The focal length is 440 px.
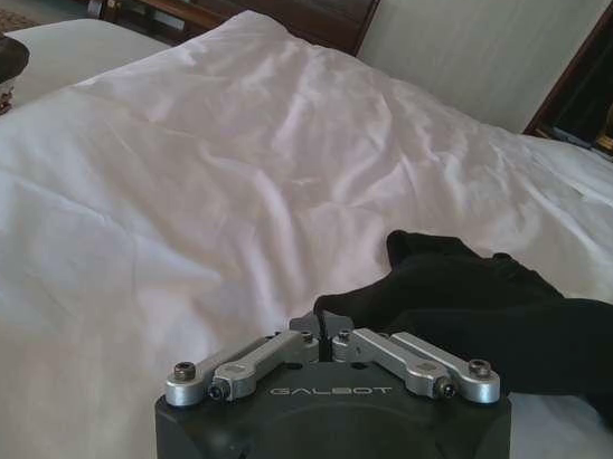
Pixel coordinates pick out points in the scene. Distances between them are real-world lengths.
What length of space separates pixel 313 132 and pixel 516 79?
10.741 feet

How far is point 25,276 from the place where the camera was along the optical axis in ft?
0.826

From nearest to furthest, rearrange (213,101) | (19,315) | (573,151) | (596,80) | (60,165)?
1. (19,315)
2. (60,165)
3. (213,101)
4. (573,151)
5. (596,80)

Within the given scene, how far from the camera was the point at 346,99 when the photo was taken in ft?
3.092

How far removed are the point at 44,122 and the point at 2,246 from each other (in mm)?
151

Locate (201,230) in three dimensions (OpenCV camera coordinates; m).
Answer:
(-0.086, 0.001, 0.362)

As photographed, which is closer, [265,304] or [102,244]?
[102,244]

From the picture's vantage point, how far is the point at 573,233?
0.820m

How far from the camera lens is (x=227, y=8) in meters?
2.794

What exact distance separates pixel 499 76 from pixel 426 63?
0.571m

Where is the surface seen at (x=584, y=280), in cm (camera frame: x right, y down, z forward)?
(40.5, 7.5, 65.0)

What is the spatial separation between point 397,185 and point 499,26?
10.492ft

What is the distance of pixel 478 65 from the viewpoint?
334.8 centimetres

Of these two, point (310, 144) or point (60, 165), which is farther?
point (310, 144)

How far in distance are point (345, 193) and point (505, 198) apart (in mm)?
372

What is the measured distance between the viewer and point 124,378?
0.237 meters

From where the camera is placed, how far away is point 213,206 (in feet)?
1.304

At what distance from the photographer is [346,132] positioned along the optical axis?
76.5 cm

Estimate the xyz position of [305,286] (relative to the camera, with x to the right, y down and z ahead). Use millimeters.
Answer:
(-1, 48, 375)

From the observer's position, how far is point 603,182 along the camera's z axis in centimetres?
117.8

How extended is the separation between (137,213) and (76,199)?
4.3 centimetres

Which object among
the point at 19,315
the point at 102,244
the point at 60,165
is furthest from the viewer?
the point at 60,165

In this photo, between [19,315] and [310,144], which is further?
[310,144]
